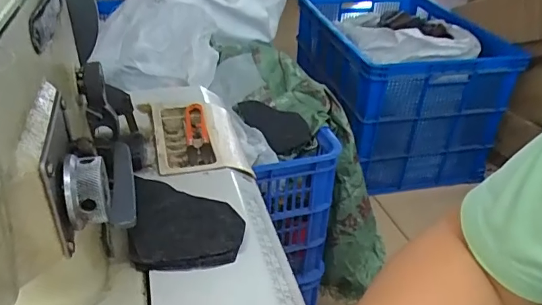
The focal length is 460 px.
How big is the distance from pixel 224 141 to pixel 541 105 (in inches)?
55.12

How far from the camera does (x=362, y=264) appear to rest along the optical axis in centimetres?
98.0

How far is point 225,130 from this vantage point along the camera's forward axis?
55.9cm

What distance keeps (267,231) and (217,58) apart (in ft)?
1.95

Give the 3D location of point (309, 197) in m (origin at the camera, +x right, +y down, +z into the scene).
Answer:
(0.067, 0.077, 0.800)

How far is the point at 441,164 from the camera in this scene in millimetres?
1541

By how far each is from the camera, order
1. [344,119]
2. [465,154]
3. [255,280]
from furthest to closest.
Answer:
[465,154]
[344,119]
[255,280]

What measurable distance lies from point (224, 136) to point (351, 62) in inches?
44.18

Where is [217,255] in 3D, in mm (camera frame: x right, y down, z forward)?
(-44, 84, 378)

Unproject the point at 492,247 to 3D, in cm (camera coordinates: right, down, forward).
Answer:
(14.3, 6.1, 29.7)

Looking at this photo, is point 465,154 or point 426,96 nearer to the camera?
point 426,96

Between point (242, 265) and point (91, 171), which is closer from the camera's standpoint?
point (91, 171)

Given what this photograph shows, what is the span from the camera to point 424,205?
1.55 metres

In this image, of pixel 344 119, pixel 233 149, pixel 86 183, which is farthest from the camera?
pixel 344 119

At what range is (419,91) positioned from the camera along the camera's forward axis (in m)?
1.38

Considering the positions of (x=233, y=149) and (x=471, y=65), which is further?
(x=471, y=65)

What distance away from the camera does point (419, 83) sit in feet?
4.47

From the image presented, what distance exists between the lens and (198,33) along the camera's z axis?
3.071 ft

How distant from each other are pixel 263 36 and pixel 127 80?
1.514ft

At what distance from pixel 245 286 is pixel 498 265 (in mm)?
184

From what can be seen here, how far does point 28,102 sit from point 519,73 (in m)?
1.55

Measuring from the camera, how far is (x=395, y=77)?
4.368 ft

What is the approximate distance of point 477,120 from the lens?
1.50m
